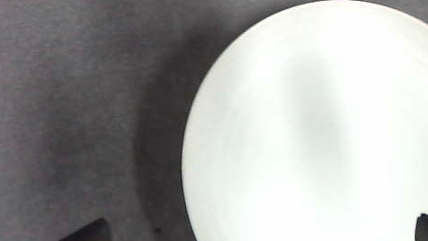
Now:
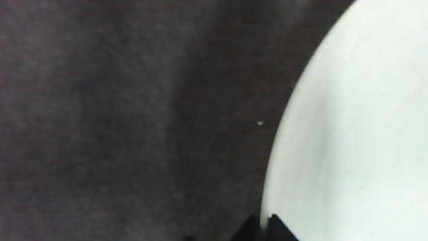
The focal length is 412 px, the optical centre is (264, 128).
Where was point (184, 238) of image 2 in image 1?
[154, 230]
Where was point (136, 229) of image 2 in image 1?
[123, 227]
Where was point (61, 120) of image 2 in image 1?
[75, 165]
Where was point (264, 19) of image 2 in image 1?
[192, 94]
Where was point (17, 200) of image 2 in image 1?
[51, 215]
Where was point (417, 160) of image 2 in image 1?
[298, 165]
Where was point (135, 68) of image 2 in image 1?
[117, 130]
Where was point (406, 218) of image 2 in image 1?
[296, 202]
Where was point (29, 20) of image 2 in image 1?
[55, 111]
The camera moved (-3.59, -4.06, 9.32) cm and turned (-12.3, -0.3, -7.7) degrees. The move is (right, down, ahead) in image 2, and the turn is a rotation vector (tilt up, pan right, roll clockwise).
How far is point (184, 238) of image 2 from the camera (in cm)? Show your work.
In image 1: (154, 230)
Lens distortion: small
Without the rotation = (154, 230) rotated by (12.3, 0.3, 7.7) degrees = (153, 125)
Shift in y = 125 - 238 = -113 px
Pixels from centre = 125 - 128 = -3 px
Depth = (focal length * move down - pixels from centre * move ahead) / shift = (412 * (-4.06) - (-3) * 9.32) / (-113) = (-1672.72 - (-27.96)) / (-113) = -1644.76 / (-113) = 14.6 cm
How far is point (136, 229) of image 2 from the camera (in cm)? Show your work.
In image 1: (123, 227)
Lens distortion: small
Without the rotation = (123, 227) rotated by (12.3, 0.3, 7.7) degrees = (123, 118)
Shift in y = 118 - 229 = -111 px
Pixels from centre = 118 - 128 = -10 px
Depth = (focal length * move down - pixels from centre * move ahead) / shift = (412 * (-4.06) - (-10) * 9.32) / (-111) = (-1672.72 - (-93.2)) / (-111) = -1579.52 / (-111) = 14.2 cm
